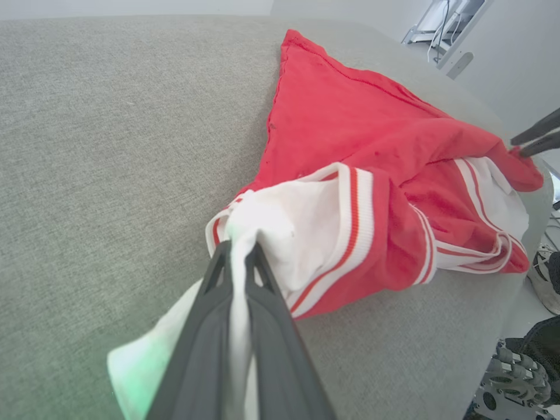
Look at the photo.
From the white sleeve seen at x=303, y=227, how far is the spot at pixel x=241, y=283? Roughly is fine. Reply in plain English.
distance from the white sleeve seen at x=303, y=227 to the spot at pixel x=241, y=283 is roughly 4 cm
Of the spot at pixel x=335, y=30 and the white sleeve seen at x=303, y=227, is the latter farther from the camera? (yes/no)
no
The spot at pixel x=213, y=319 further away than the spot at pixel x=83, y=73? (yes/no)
no
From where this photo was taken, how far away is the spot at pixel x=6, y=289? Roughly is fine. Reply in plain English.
Seen from the camera, the spot at pixel x=6, y=289 lies at a depth of 11 cm.
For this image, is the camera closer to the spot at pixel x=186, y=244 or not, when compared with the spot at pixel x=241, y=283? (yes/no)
no
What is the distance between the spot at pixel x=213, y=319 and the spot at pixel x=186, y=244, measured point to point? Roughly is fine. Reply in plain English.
As the crow flies, the spot at pixel x=213, y=319 to the spot at pixel x=186, y=244 is 10 cm.
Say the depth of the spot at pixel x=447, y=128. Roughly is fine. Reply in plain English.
The spot at pixel x=447, y=128 sits 29 cm from the camera.
